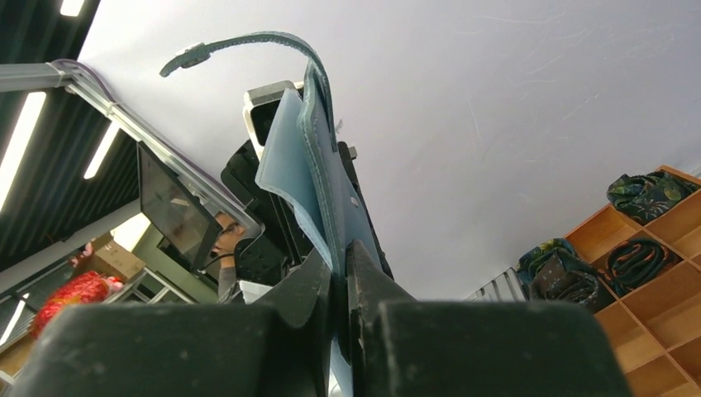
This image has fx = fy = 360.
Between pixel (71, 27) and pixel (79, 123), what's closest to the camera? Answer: pixel (71, 27)
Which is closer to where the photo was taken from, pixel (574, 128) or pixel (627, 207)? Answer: pixel (627, 207)
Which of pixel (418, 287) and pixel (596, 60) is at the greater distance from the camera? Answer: pixel (418, 287)
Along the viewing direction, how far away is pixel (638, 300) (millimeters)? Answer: 426 millimetres
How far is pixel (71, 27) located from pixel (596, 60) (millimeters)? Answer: 2675 millimetres
